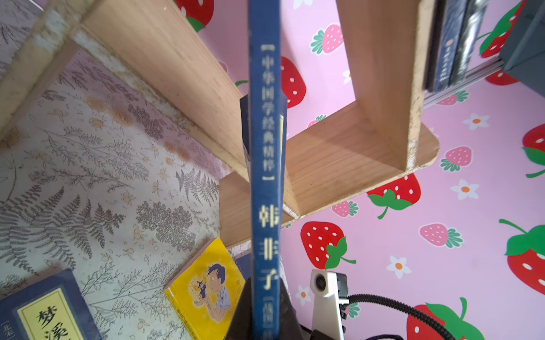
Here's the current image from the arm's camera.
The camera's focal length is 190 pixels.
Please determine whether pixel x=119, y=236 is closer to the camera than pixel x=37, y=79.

nope

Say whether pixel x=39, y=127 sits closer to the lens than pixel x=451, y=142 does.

yep

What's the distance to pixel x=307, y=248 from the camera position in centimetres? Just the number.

77.3

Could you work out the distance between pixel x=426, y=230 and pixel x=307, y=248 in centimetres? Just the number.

39.6

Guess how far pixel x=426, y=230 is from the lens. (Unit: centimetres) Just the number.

60.4

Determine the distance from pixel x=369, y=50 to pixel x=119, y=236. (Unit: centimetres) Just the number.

43.5

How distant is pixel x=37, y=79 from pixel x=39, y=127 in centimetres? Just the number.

17.2

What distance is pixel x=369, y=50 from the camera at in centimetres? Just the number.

25.4

